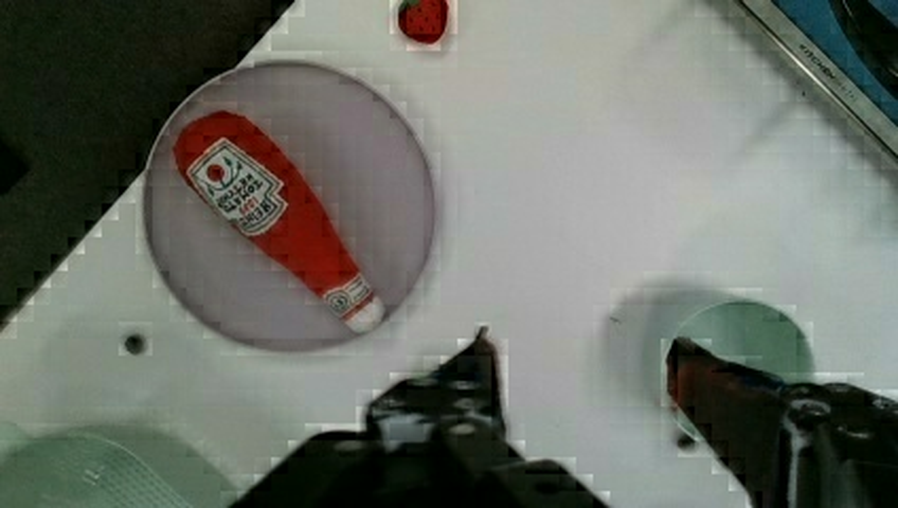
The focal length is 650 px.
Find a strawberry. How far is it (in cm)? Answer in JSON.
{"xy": [420, 28], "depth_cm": 58.7}
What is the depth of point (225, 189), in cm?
52.0
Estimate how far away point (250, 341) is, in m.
0.569
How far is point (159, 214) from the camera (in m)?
0.561
